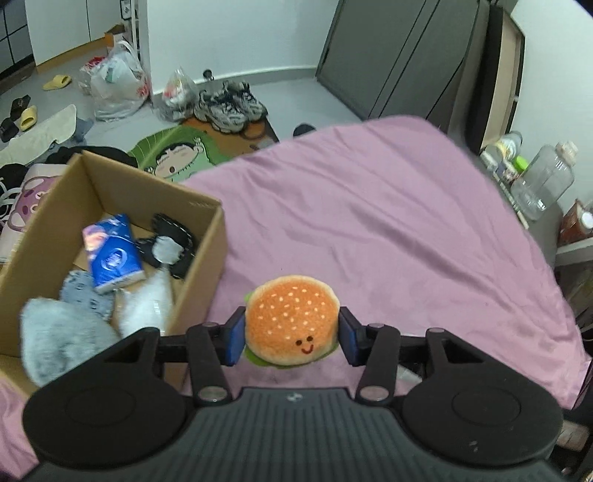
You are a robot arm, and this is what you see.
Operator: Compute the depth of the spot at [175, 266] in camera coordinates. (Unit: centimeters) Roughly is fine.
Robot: ~22cm.
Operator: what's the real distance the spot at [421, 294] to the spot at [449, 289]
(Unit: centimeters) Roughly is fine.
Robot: ~5cm.
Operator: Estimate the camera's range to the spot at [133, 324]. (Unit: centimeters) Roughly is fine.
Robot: ~18cm.
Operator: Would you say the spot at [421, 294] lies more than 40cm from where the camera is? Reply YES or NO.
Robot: NO.
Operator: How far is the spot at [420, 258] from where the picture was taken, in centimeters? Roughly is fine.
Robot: ~30cm.
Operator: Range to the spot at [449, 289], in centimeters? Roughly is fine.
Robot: ~29cm.
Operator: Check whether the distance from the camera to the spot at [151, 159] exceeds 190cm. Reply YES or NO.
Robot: NO.
